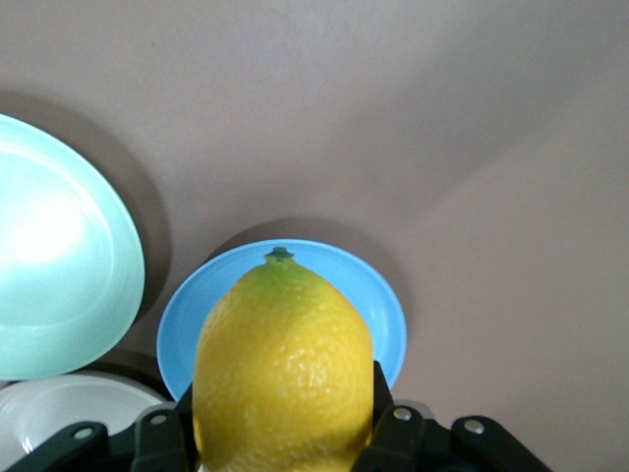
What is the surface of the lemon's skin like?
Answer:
The skin is dimpled and slightly shiny.
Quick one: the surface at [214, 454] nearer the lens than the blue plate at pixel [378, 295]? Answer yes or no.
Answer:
yes
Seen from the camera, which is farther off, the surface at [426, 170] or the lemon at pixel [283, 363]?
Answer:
surface at [426, 170]
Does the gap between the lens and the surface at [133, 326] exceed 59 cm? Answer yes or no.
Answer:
no
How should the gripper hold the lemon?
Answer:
Gently but firmly, without squeezing hard.
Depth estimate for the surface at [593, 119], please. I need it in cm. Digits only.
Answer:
28.3
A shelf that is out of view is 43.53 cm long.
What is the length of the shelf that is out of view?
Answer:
43.53 cm
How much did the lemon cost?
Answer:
I can't tell the lemon's price from a photo.
